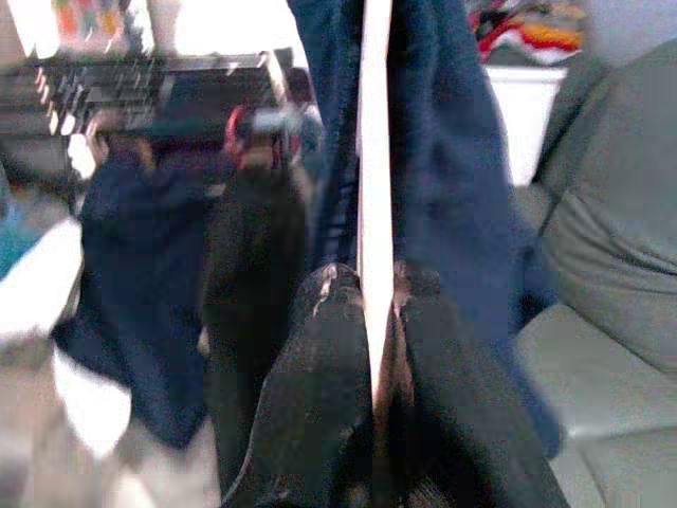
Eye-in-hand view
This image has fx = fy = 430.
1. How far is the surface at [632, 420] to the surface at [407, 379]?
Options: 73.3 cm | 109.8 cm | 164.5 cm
73.3 cm
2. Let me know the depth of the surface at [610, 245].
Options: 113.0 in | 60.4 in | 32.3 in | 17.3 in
32.3 in
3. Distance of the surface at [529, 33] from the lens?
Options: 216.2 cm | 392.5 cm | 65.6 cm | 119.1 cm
119.1 cm
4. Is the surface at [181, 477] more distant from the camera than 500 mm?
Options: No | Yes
Yes
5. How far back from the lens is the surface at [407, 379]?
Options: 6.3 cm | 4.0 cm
6.3 cm
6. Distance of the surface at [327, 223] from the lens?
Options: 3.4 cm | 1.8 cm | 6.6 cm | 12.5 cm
12.5 cm
